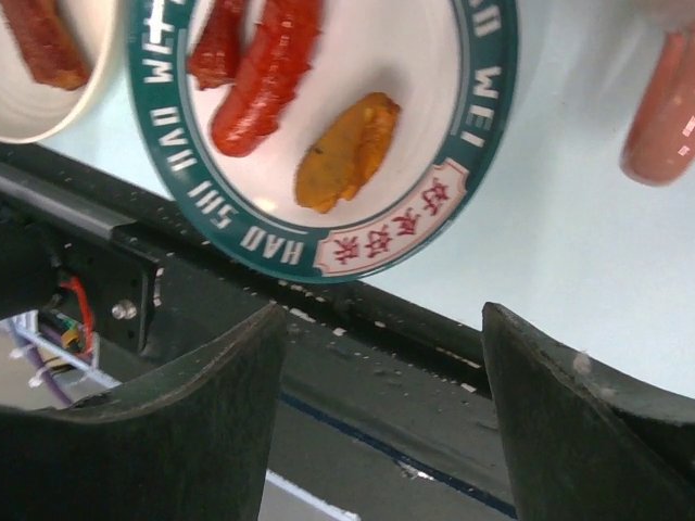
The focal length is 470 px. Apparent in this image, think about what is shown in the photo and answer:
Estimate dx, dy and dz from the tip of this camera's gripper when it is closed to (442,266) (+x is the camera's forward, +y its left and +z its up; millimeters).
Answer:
(83, -36, 15)

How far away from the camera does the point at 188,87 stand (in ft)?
0.852

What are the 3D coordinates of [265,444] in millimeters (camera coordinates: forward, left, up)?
(127, 22, -49)

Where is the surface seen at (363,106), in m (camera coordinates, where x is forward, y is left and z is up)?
(0.208, -0.007, 0.068)

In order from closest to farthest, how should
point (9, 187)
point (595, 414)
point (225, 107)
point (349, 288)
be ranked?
point (595, 414) → point (225, 107) → point (349, 288) → point (9, 187)

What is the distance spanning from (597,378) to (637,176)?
2.65 inches

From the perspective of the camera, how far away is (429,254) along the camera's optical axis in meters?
0.234

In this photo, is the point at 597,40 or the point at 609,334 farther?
the point at 609,334

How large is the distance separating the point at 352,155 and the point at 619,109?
11.4 centimetres

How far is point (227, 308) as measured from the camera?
297 millimetres

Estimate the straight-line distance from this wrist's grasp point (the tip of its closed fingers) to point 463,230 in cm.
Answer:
9.2

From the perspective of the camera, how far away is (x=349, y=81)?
228mm

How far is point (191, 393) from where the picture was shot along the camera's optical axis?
8.2 centimetres

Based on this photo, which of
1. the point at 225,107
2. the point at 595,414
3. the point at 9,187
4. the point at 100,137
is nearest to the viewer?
the point at 595,414

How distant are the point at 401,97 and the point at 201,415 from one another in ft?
0.578

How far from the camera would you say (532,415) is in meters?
0.098

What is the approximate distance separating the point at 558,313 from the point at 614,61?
11.0cm

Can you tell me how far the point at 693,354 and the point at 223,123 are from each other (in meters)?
0.240

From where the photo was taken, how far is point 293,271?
0.794ft

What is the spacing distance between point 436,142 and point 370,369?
0.129m

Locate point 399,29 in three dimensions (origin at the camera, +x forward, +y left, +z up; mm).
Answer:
(212, -24, 106)

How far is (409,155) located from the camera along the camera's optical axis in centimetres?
21.7

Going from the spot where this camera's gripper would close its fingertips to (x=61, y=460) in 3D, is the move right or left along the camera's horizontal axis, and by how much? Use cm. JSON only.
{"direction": "left", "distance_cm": 4.3}

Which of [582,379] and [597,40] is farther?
[597,40]

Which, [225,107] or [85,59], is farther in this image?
[85,59]

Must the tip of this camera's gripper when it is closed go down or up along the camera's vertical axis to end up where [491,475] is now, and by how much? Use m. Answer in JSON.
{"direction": "down", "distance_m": 0.098}

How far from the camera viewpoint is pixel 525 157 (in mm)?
202
